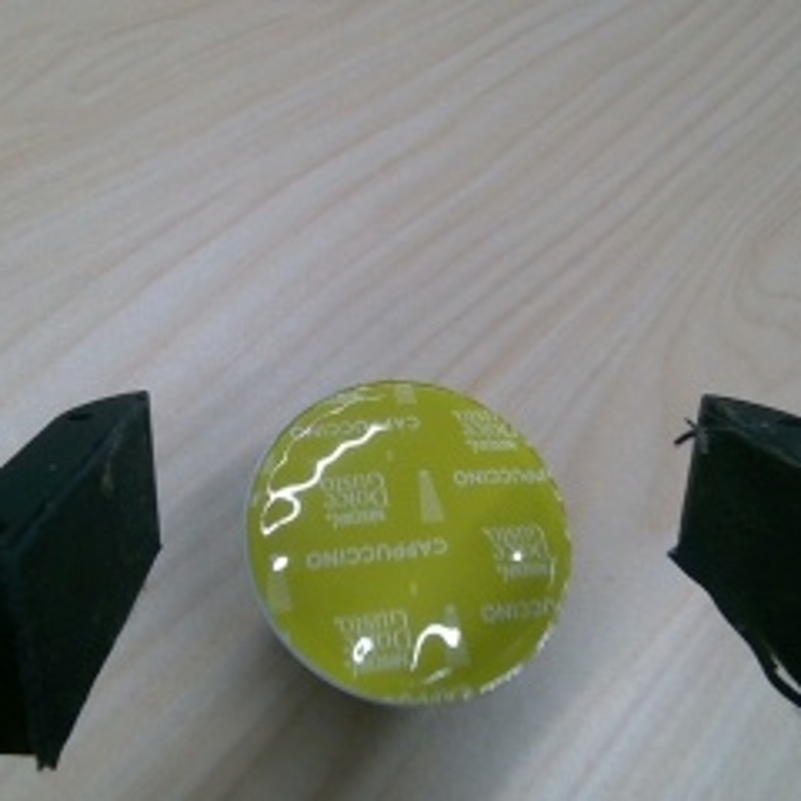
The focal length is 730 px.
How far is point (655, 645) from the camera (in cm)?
15.2
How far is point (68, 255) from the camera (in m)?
0.176
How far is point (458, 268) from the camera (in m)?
0.193
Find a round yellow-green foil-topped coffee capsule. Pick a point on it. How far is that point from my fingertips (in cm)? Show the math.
Where the fingertips would meet: at (419, 449), depth ~ 11.4 cm
Round yellow-green foil-topped coffee capsule: at (408, 528), depth ~ 11.4 cm
Ahead = object depth - fingertip depth = 11.4 - 11.4 = 0.0 cm
Right of the fingertips ~ -0.1 cm
Down from the fingertips ~ 1.3 cm
Total distance = sqrt(ahead**2 + right**2 + down**2) = sqrt(0.0**2 + (-0.1)**2 + 1.3**2) = 1.3 cm
